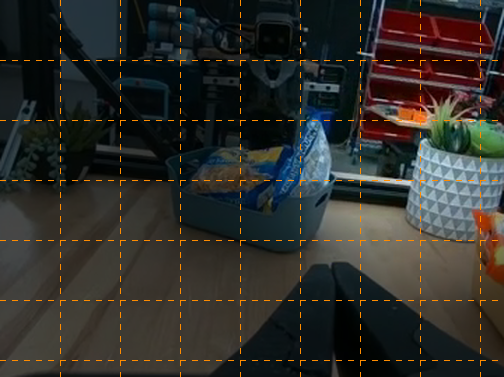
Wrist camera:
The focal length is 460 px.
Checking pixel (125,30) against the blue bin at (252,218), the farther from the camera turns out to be pixel (125,30).
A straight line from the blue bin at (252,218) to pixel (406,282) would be 18.8 centimetres long.
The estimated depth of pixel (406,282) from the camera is 49.5 centimetres.
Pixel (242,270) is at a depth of 48.9 centimetres.
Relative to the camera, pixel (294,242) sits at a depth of 52.7 centimetres.
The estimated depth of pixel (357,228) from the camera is 63.9 centimetres.
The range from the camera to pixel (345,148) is 447.9 centimetres.
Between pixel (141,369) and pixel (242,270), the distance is 18.0 centimetres.
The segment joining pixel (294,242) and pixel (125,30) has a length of 432.6 centimetres.
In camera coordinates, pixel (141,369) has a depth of 32.8 centimetres.
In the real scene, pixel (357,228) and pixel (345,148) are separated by 394.3 centimetres, point to point.
